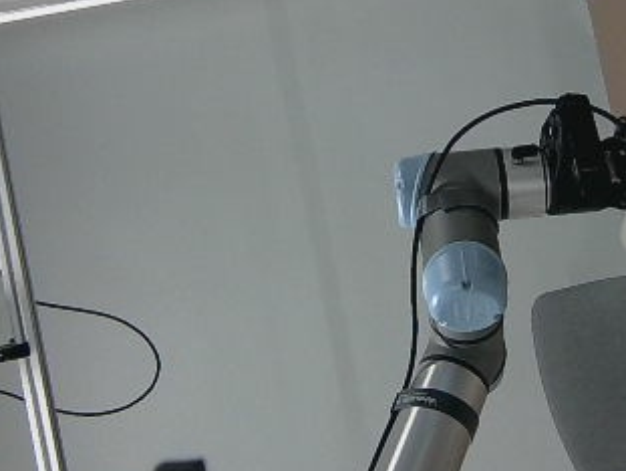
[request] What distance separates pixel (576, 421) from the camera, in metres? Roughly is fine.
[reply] 2.06 metres.
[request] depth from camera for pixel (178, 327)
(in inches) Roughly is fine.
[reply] 106 inches.
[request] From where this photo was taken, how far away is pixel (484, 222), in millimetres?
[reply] 869 millimetres.
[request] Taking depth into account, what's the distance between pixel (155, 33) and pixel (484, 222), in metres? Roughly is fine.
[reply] 1.99 metres.
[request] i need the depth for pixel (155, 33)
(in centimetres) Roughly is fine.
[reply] 268 centimetres.
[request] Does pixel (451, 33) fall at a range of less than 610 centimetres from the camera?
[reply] Yep.
